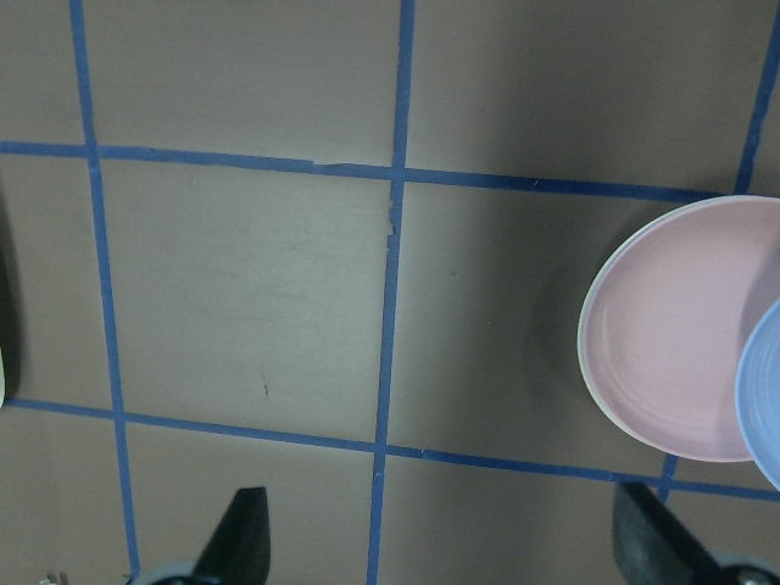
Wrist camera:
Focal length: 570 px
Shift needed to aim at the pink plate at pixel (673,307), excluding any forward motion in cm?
19.5 centimeters to the right / 1.8 centimeters up
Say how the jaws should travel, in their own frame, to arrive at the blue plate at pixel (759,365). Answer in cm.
26.4 centimeters to the right / 2.6 centimeters down / 26.9 centimeters forward
